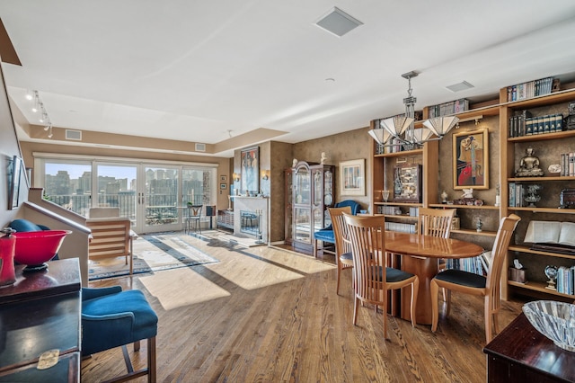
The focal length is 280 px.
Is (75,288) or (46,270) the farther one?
(46,270)

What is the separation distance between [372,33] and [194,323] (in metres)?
3.24

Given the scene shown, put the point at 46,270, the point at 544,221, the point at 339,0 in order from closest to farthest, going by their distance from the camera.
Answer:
the point at 46,270
the point at 339,0
the point at 544,221

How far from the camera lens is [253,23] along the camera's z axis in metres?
2.30

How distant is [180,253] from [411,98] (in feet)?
17.0

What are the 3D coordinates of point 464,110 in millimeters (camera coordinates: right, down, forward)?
(2486, -1139, 3918)

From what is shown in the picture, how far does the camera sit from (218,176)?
1026 centimetres

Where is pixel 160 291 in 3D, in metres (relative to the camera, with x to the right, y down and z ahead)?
(-1.71, 1.35, 3.77)

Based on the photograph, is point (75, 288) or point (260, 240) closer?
point (75, 288)

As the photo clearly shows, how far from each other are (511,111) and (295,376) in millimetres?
3977

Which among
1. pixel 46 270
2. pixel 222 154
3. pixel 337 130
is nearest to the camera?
pixel 46 270

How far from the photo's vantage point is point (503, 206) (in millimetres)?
3482

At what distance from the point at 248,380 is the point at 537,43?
3.73 meters

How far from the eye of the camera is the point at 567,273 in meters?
3.09

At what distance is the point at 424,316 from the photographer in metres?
2.89

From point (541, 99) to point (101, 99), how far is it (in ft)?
18.8

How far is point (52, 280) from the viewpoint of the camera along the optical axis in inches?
52.9

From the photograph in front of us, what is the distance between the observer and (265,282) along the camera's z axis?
4.13 m

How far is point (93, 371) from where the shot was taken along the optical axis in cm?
209

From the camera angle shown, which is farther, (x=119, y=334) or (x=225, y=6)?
(x=225, y=6)

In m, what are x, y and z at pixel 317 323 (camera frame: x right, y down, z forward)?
(0.31, 1.35, 2.88)

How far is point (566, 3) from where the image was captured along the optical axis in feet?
6.59

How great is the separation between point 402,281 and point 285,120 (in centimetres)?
367
